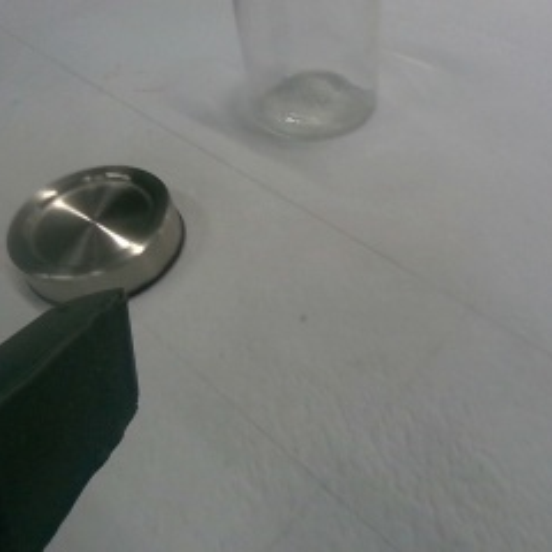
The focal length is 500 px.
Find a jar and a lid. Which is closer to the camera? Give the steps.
Jar: pixel (309, 70), depth ≈ 26.6 cm
Lid: pixel (95, 231), depth ≈ 21.7 cm
Depths: 21.7 < 26.6
Closer: lid
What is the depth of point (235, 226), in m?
0.24
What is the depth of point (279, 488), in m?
0.17
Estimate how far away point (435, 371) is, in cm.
19.1
